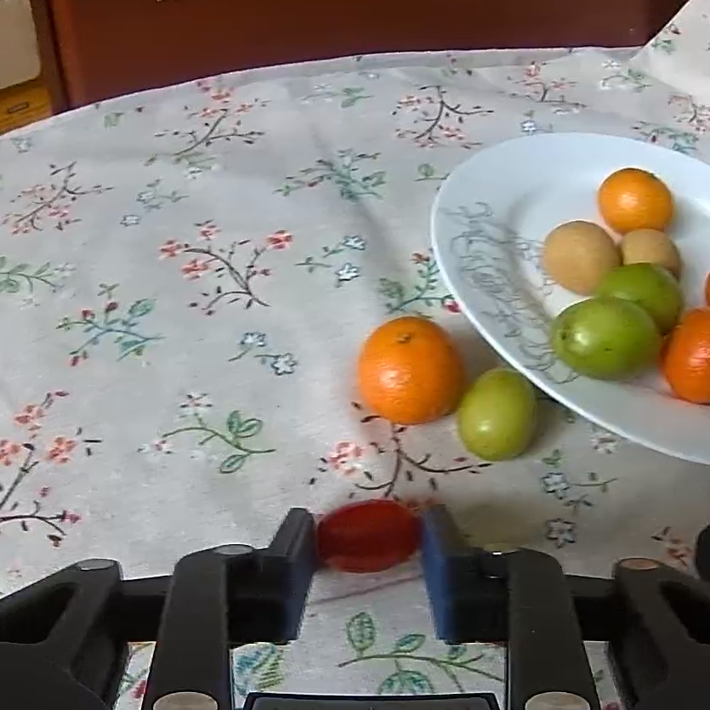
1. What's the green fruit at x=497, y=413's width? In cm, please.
2.4
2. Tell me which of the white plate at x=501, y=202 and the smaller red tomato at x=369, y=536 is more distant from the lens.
white plate
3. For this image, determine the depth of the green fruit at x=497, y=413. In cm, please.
18.3
